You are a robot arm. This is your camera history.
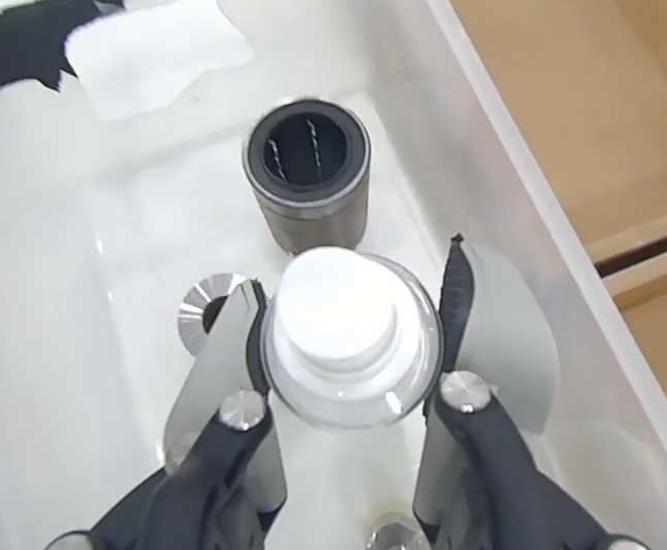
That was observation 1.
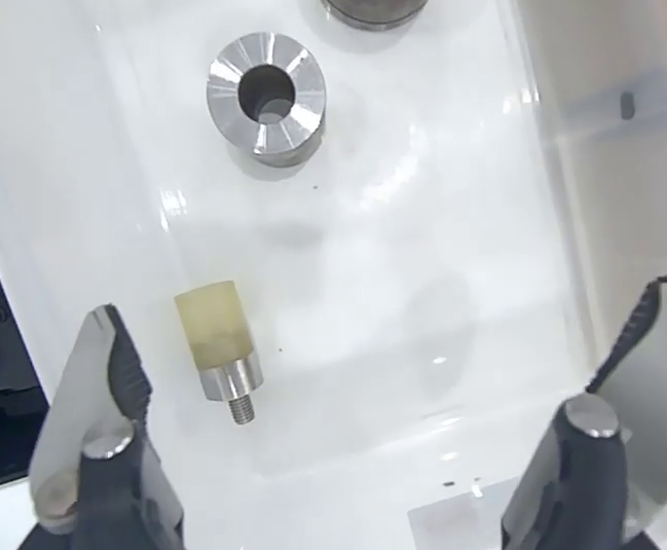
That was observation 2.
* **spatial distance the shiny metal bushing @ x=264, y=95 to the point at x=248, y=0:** 6.0 cm.
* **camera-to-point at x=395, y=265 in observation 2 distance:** 22.0 cm.
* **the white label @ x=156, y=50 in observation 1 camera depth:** 22.8 cm.
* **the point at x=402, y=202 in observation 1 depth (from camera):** 26.6 cm.
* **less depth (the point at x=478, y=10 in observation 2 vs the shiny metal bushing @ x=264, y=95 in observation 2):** The shiny metal bushing @ x=264, y=95 in observation 2.
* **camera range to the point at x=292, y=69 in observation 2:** 15.9 cm.
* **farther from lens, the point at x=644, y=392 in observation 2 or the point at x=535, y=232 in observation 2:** The point at x=535, y=232 in observation 2.
